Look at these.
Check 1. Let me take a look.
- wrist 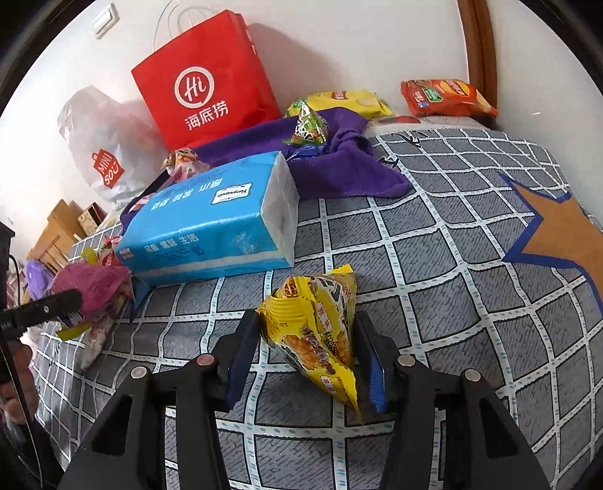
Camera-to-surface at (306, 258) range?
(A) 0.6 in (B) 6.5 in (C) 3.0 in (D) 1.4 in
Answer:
B
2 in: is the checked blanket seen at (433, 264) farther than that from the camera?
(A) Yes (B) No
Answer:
A
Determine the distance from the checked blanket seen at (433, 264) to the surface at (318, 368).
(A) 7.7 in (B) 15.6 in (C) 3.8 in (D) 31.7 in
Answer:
C
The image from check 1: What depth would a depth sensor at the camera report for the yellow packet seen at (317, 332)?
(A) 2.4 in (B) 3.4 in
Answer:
B
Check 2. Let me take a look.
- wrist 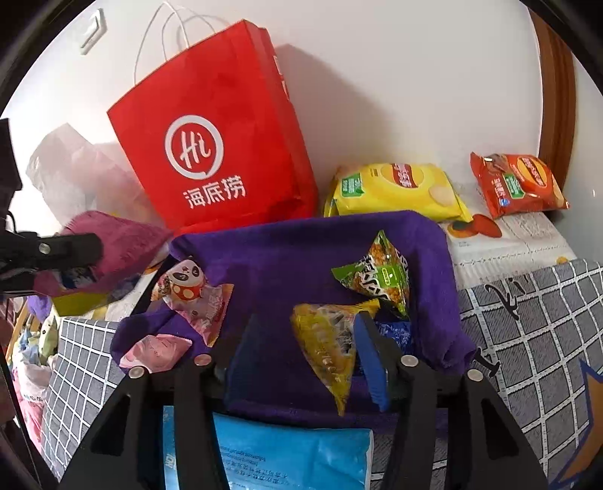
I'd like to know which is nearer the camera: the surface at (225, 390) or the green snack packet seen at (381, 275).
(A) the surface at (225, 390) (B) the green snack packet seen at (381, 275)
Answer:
A
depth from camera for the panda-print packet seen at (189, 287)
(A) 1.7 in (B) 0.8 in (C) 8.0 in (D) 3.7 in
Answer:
C
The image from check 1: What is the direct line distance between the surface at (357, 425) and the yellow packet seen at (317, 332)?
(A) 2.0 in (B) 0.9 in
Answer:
A
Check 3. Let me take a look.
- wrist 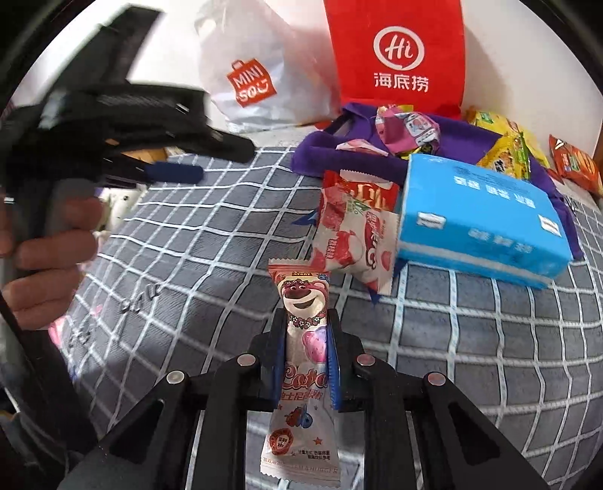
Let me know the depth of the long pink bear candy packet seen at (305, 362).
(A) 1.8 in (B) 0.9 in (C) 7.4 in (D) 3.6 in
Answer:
D
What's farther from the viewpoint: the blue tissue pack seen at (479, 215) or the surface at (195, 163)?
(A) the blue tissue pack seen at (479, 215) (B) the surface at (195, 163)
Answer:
B
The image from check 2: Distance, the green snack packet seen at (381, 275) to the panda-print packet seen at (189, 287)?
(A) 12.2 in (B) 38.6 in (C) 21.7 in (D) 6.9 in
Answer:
D
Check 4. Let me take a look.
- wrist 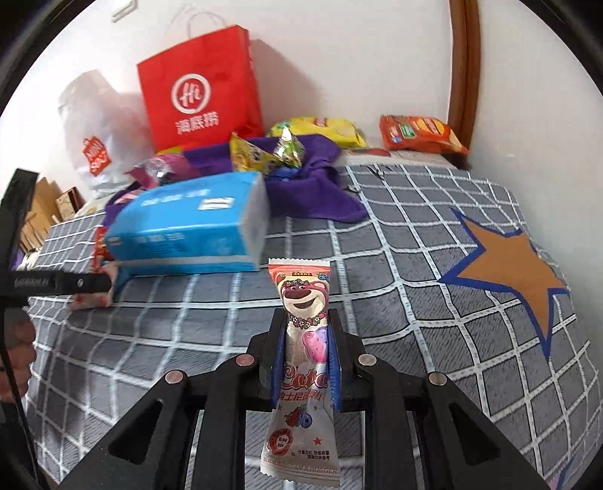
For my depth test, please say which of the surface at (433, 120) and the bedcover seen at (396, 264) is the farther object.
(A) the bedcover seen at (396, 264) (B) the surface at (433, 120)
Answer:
B
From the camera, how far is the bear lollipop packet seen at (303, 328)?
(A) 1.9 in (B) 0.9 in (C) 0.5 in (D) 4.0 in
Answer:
D
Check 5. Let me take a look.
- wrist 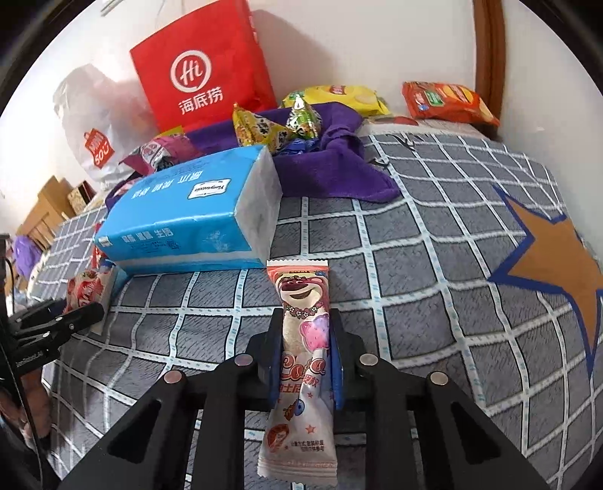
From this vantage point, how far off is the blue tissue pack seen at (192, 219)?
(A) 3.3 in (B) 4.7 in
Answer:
B
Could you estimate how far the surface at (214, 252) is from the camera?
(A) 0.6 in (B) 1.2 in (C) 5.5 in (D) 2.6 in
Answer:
C
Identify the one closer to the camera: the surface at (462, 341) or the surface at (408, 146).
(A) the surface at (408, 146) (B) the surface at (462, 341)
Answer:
B
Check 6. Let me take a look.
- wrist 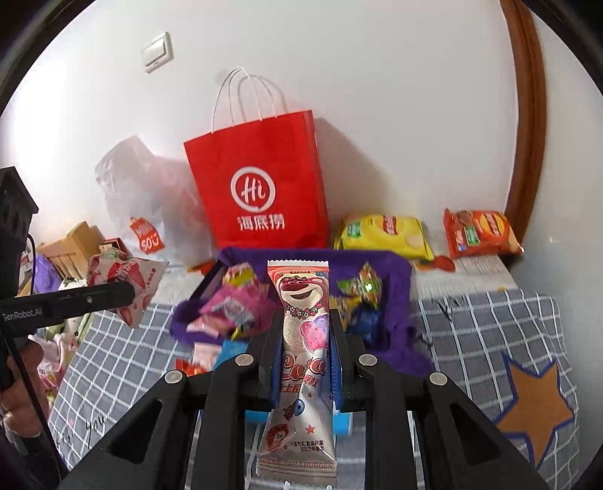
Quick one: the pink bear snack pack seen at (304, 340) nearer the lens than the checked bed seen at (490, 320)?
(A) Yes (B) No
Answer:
A
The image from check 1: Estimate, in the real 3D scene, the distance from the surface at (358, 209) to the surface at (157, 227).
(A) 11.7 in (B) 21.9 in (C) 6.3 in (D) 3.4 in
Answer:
C
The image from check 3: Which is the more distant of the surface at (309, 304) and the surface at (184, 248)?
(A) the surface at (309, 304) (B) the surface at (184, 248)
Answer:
B
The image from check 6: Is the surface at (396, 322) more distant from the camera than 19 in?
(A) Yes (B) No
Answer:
B
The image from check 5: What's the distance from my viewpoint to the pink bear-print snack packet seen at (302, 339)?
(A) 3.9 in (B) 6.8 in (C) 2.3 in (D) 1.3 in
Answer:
A
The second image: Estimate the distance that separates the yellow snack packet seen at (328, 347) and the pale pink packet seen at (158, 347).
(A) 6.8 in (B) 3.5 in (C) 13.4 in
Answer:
A
